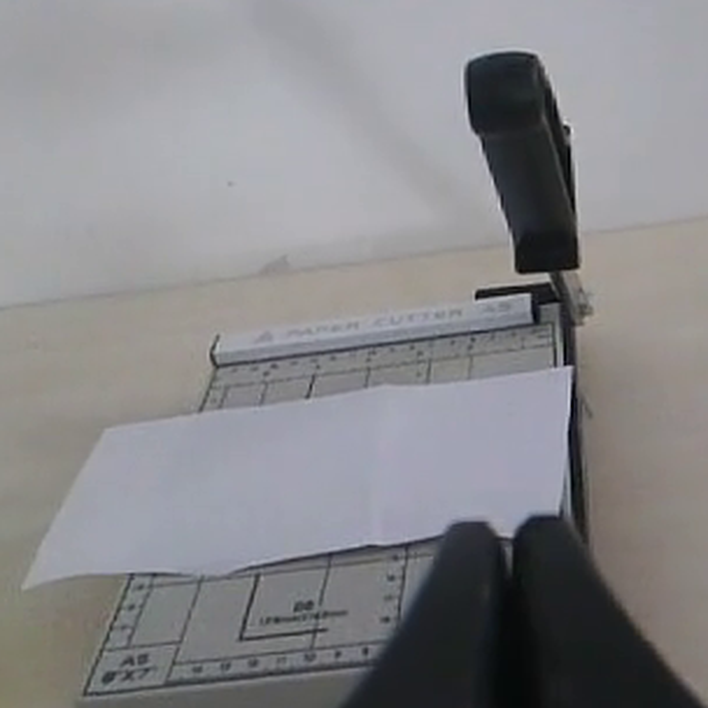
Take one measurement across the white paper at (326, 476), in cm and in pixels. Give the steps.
Physical size ≈ 21.7 cm
Edges: (59, 513), (566, 443)
Size in the image = √((566 - 59)² + (513 - 443)²) = 512 px
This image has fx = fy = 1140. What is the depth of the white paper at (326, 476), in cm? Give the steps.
Distance = focal length × physical size / size in the image = 1140 × 21.7 / 512 = 48.3 cm
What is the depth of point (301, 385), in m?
0.544
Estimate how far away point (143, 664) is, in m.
0.408
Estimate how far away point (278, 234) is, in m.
0.710
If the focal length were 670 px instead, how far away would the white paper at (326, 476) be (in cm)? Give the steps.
Distance = focal length × physical size / size in the image = 670 × 21.7 / 512 = 28.4 cm
